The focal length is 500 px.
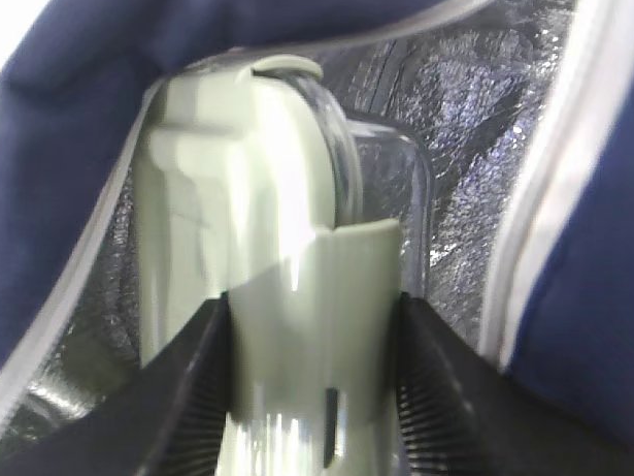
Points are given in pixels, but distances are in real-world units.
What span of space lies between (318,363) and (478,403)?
3.2 centimetres

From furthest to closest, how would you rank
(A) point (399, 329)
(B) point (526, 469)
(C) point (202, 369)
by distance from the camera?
(A) point (399, 329) → (C) point (202, 369) → (B) point (526, 469)

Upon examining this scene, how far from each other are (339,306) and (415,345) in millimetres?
16

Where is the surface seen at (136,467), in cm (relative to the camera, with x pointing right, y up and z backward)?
(-2.1, -2.6, -6.0)

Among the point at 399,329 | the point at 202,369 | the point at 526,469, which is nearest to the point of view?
the point at 526,469

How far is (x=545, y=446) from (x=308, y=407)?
46 millimetres

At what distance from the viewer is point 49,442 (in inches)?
2.62

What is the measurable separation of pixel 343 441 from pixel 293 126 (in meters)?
0.061

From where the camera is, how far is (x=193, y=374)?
0.275ft

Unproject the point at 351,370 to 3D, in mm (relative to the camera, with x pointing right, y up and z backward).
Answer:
(6, -25, -97)

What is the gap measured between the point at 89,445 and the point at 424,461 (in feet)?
0.190

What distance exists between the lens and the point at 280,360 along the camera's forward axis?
0.327ft

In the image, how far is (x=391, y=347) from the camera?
0.350ft

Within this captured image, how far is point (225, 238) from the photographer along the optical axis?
0.110 metres

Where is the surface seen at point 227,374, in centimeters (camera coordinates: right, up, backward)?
(-1.8, -2.8, -10.5)

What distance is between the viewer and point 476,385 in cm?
8.0

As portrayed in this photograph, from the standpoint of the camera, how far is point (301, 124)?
99 millimetres

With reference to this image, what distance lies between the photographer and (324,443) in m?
0.099

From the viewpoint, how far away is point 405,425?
10.7cm

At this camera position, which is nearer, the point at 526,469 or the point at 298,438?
the point at 526,469

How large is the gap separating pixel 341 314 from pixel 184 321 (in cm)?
5.5
